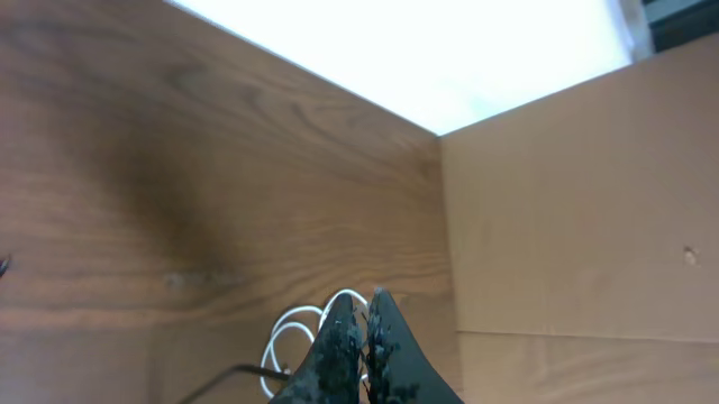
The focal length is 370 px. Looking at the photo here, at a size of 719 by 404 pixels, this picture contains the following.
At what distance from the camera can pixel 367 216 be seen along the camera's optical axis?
58.3 cm

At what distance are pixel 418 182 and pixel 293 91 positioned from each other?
0.31 m

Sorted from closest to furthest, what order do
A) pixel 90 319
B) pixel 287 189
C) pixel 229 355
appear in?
pixel 90 319 < pixel 229 355 < pixel 287 189

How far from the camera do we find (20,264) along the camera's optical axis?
10.97 inches

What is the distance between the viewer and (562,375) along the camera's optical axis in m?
0.58

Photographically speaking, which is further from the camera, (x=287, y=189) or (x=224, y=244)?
(x=287, y=189)

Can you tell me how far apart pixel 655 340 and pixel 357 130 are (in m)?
0.53

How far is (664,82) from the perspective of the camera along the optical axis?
0.54m

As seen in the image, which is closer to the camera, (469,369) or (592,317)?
(592,317)

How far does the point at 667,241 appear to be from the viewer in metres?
0.51

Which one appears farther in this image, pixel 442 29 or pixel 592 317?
pixel 592 317

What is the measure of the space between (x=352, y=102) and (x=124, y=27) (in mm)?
335

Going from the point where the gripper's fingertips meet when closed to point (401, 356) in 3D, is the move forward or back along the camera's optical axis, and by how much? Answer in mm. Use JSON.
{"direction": "back", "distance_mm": 32}

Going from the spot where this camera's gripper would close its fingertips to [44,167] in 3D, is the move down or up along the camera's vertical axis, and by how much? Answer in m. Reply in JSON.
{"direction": "up", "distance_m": 0.062}

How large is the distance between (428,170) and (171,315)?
54.6 centimetres

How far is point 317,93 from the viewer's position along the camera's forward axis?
55.7 centimetres

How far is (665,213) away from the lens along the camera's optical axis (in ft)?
1.69

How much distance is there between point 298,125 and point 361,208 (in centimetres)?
16.0

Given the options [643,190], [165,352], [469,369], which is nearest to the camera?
[165,352]

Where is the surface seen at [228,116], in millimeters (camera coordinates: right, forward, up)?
(-153, 436, 101)

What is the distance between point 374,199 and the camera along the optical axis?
60.5 centimetres

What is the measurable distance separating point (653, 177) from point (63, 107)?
0.73 m

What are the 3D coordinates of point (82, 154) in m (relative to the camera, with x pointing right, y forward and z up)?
(-0.244, 0.322, 0.041)

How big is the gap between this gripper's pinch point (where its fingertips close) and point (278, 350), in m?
0.36

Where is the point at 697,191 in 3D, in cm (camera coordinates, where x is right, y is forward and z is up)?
(46.8, 49.5, 1.2)

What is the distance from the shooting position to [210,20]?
0.44 meters

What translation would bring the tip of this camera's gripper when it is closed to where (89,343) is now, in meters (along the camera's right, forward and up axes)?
(-0.220, 0.204, -0.084)
